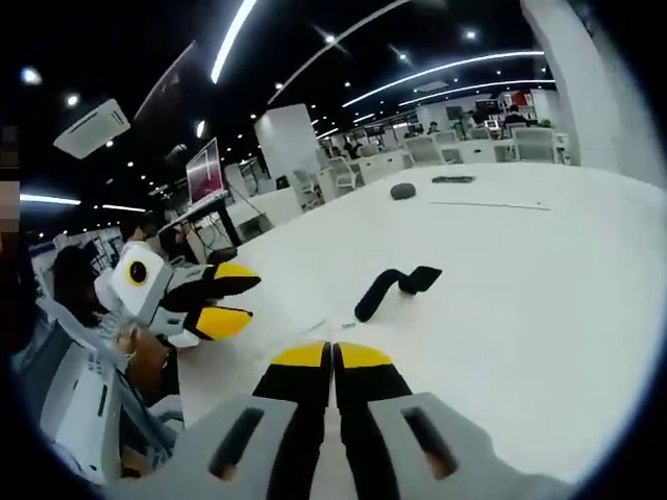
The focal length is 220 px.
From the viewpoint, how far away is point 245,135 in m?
5.029

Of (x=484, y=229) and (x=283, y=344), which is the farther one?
(x=484, y=229)

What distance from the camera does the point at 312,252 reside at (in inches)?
16.67

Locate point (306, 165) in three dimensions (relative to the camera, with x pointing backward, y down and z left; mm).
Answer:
(-4348, -1730, 522)

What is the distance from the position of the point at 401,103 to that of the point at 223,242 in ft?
18.797

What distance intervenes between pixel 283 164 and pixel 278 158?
20.4 cm

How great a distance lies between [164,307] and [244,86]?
4306 millimetres

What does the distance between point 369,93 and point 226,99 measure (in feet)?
11.165

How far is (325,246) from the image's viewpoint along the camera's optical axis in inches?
16.84

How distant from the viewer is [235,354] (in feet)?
0.694

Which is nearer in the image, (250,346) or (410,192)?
(250,346)

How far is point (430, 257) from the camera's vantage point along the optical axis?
0.274 meters

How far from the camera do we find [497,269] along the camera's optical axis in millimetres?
202

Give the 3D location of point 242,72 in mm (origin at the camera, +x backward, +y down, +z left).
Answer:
(-2492, -2845, 1450)

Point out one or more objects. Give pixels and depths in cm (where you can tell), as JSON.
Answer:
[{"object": "strap", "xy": [378, 292], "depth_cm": 20.5}, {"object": "desk", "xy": [542, 271]}]

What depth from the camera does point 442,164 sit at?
2.028 meters

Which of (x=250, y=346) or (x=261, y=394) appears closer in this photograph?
(x=261, y=394)

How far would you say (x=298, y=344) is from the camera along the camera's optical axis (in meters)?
0.207
